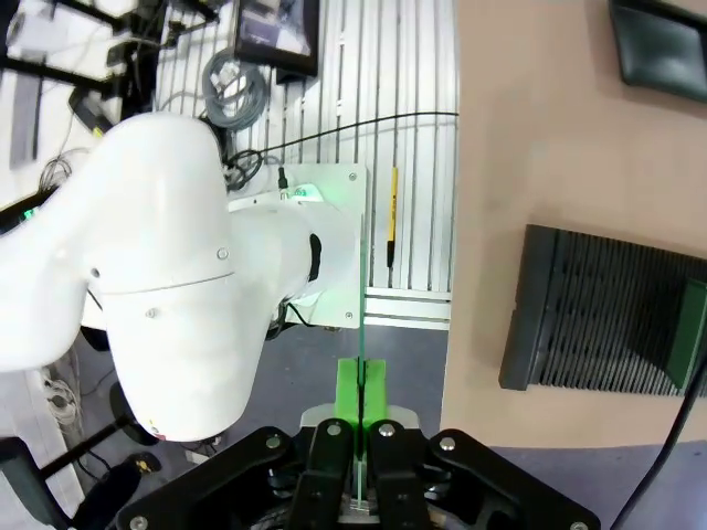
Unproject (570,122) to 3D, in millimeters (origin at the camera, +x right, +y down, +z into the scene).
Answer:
(249, -175, 382)

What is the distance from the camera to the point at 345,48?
0.56 m

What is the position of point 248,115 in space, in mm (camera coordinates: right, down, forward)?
(-173, -262, 597)

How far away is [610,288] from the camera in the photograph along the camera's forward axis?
0.38 meters

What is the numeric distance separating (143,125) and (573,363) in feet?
1.56

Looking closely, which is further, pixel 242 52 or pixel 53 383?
pixel 53 383

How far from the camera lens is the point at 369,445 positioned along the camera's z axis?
100 millimetres

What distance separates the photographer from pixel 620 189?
38.0cm

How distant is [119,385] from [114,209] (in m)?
1.87

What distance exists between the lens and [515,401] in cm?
44.4

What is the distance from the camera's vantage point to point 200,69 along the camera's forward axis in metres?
0.62

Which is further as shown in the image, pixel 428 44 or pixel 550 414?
pixel 428 44

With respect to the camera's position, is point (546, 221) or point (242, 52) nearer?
point (546, 221)

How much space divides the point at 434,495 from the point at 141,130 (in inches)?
9.90

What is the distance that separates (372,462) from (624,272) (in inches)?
16.35

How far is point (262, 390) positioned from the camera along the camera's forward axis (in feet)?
5.12

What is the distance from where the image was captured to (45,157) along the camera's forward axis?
713mm
